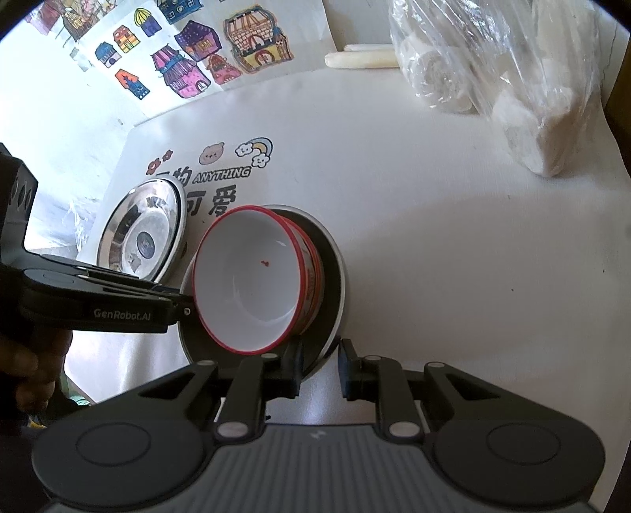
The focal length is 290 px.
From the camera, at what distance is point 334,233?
25.3 cm

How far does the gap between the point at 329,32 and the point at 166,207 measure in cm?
30.1

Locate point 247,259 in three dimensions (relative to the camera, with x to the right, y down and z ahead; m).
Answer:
(-0.046, -0.007, 0.183)

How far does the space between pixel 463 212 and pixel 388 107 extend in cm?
14.6

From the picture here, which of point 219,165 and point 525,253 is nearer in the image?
point 525,253

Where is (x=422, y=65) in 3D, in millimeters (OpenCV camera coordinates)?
(96, -190, 209)

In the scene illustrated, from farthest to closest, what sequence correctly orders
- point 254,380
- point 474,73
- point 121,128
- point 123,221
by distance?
point 121,128, point 123,221, point 474,73, point 254,380

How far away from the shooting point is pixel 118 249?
33.2 centimetres

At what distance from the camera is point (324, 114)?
0.988ft

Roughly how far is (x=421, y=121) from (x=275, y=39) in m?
0.226

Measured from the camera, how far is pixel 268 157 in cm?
30.8

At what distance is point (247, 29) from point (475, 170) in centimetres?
33.3

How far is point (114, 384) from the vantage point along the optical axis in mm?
295

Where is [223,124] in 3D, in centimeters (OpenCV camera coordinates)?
(-13.6, -20.6, 35.9)

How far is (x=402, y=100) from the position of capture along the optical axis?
27.3cm

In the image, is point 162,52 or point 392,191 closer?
point 392,191

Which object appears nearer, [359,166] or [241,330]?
[241,330]

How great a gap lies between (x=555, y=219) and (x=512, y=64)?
0.134m

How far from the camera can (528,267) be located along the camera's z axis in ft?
0.619

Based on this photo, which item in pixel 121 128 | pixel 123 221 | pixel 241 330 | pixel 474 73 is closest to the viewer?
pixel 241 330

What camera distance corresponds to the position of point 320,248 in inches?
6.18

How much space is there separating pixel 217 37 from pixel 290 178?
25.3 centimetres

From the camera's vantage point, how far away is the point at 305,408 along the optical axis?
0.214 metres
